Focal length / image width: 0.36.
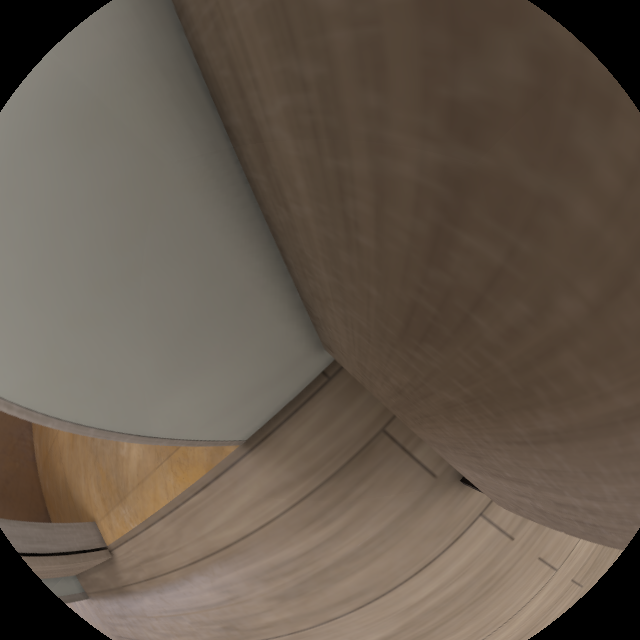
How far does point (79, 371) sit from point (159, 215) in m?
0.14

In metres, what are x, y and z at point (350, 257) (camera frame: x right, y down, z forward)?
(0.016, -0.033, 0.116)

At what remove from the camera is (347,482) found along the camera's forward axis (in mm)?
403

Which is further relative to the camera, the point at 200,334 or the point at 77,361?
the point at 200,334

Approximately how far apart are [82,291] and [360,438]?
19.97 inches

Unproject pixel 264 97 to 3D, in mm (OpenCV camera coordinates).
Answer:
(-23, -91, 61)

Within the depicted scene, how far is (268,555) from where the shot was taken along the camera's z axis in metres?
0.33

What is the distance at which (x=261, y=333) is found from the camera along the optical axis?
10.63 inches

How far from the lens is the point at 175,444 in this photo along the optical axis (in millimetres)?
272

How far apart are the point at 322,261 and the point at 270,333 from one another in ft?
0.52

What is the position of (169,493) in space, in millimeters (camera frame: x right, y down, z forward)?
(-430, 495, 422)

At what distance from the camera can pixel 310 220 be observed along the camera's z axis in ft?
0.39

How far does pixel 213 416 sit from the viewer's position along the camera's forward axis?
308mm

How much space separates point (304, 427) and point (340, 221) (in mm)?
474

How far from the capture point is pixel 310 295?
0.23 meters

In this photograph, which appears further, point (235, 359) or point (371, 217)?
point (235, 359)

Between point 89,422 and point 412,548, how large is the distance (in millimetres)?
615

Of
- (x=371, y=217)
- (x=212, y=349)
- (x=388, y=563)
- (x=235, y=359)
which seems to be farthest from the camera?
(x=388, y=563)

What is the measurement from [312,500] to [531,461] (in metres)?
0.46

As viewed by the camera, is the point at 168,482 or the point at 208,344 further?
the point at 168,482

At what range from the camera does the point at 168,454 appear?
47.9cm

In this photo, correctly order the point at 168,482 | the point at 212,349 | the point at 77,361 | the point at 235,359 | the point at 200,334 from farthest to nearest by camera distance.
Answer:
1. the point at 168,482
2. the point at 235,359
3. the point at 212,349
4. the point at 200,334
5. the point at 77,361

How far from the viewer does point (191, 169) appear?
105mm
